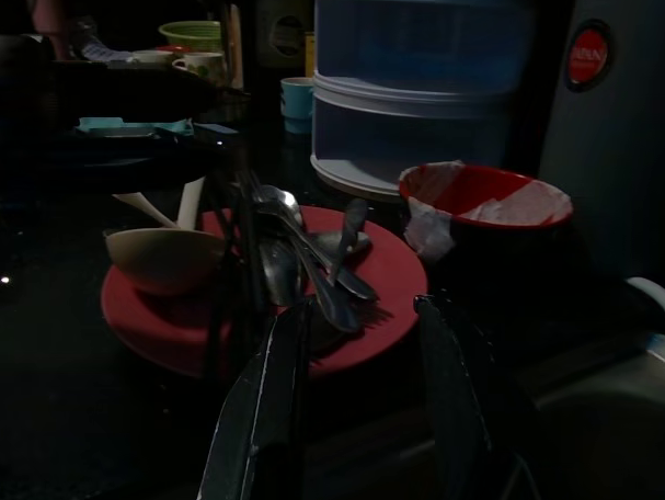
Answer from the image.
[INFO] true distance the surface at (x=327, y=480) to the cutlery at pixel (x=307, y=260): 6 in
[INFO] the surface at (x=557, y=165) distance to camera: 15 in
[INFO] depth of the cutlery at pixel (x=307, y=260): 13 in
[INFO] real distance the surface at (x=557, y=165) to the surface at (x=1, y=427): 16 in
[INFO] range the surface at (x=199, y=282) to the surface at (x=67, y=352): 3 in
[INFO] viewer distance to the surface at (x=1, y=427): 8 in
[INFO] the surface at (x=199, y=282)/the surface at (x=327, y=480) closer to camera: The surface at (x=327, y=480)
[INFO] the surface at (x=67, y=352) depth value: 10 in
